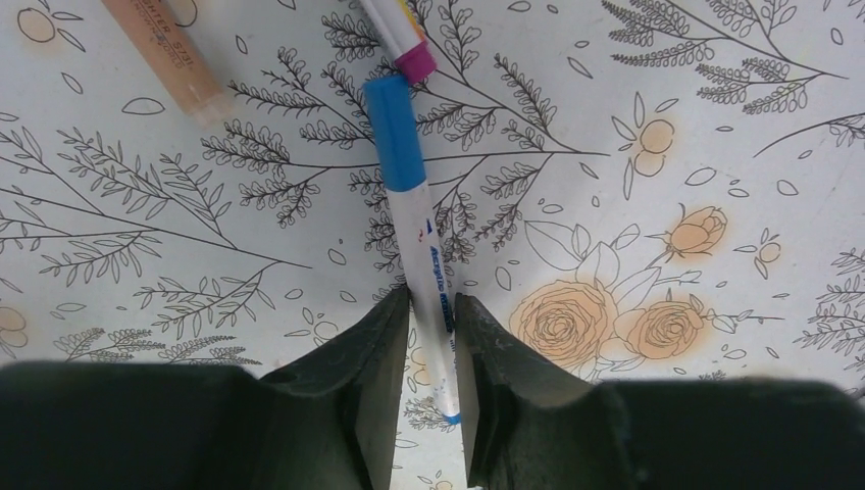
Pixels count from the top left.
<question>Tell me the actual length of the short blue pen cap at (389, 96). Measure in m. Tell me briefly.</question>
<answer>Looks like 0.030 m.</answer>
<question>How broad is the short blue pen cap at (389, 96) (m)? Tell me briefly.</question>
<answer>Just about 0.011 m.</answer>
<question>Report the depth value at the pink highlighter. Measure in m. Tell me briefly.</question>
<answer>Roughly 0.113 m from the viewpoint.</answer>
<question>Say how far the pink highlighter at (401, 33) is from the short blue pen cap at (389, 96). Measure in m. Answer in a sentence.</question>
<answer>I get 0.016 m.</answer>
